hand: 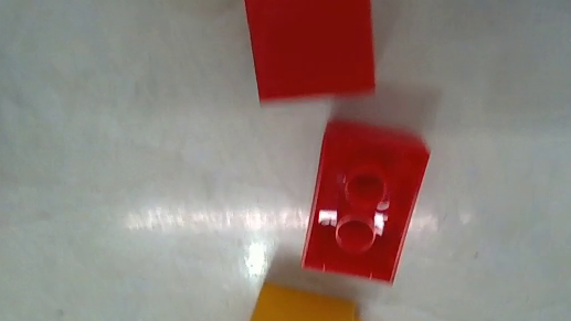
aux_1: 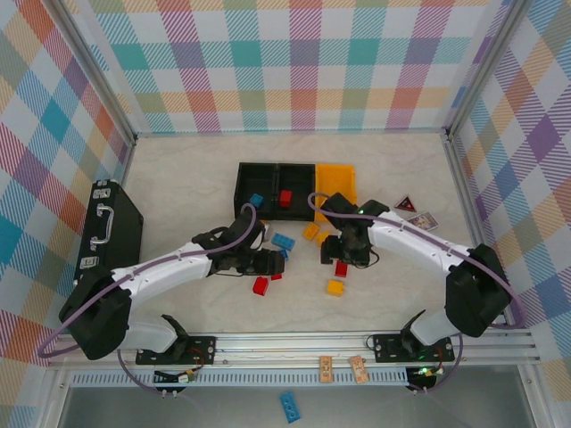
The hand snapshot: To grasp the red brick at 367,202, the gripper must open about 1.2 inches.
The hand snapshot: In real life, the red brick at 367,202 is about 2.0 inches long.
